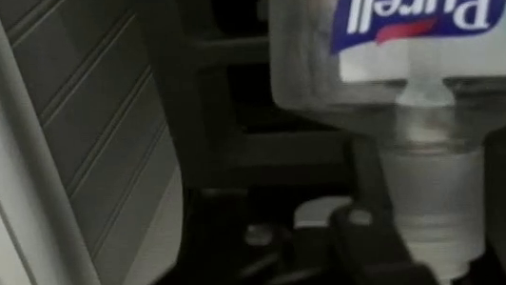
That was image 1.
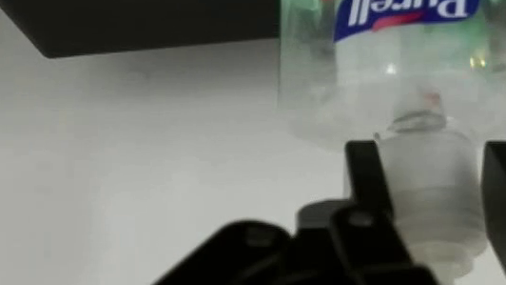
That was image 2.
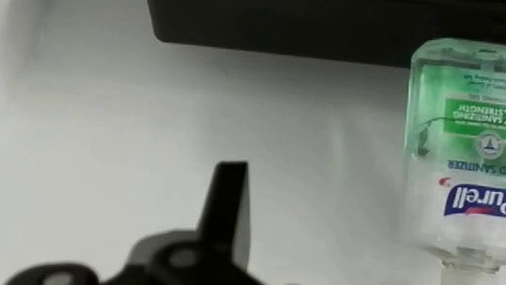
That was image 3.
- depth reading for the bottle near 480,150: 325 mm
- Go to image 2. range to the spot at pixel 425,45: 166 mm
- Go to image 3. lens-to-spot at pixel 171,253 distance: 117 mm
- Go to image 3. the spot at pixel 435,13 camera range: 338 mm
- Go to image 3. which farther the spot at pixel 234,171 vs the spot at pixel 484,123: the spot at pixel 484,123
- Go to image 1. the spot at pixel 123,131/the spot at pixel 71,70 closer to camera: the spot at pixel 71,70
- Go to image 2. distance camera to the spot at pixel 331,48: 175 mm
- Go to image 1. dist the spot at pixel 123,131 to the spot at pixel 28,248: 96 mm
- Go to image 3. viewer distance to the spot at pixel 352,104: 433 mm
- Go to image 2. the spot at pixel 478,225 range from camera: 159 mm
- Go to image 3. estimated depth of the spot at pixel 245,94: 435 mm
